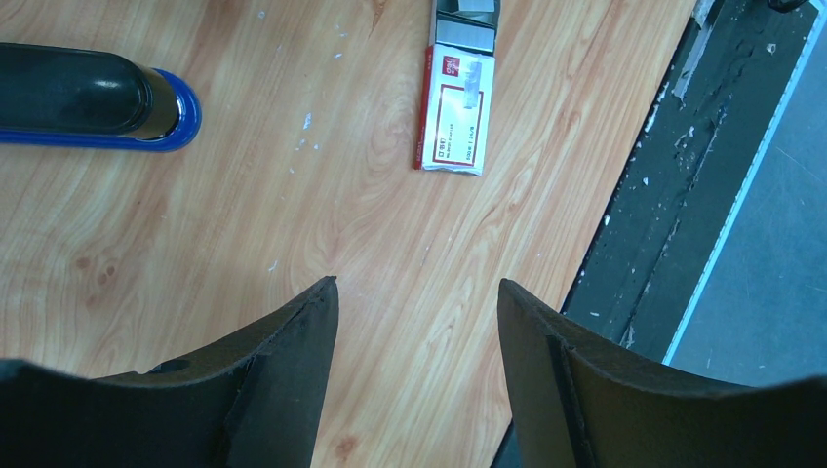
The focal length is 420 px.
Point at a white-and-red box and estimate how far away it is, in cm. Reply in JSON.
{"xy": [457, 85], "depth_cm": 23.4}
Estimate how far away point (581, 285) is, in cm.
30.8
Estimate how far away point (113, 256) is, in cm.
20.0
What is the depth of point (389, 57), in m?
0.23
